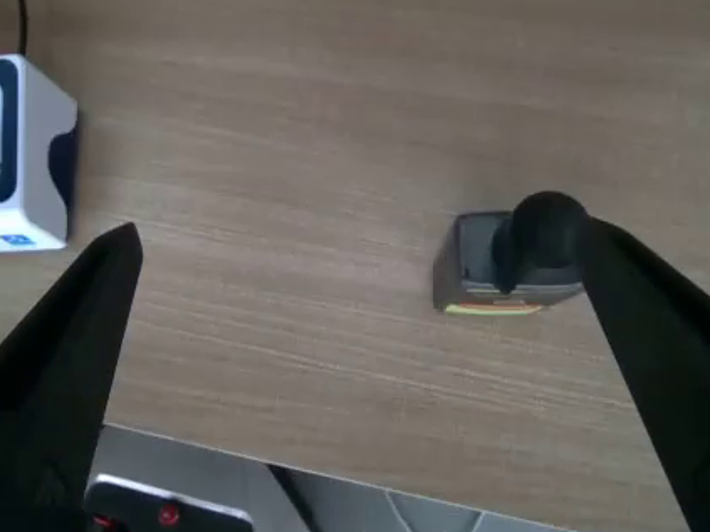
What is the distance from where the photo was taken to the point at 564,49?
0.392m

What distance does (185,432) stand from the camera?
1.083ft

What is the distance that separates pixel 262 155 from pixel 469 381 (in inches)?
7.92

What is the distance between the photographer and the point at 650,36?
39.2cm

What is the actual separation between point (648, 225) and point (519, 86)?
12.5cm

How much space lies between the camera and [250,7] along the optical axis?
403 millimetres

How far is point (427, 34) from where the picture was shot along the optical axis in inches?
15.60

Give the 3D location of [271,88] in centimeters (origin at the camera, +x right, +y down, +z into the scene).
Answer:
(-6.0, -12.8, 38.6)

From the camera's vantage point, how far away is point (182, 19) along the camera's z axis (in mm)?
401

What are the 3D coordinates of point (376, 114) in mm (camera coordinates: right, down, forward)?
(14, -105, 381)

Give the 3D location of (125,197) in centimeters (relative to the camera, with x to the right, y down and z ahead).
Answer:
(-15.9, -4.8, 36.6)

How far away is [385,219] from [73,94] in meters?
0.248

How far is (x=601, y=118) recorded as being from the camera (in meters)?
0.379

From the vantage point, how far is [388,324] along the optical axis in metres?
0.347

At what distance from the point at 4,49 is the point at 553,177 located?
1.358ft

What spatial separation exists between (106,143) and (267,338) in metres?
0.183

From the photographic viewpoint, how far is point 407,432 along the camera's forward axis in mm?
333

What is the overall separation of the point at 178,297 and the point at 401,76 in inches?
8.55
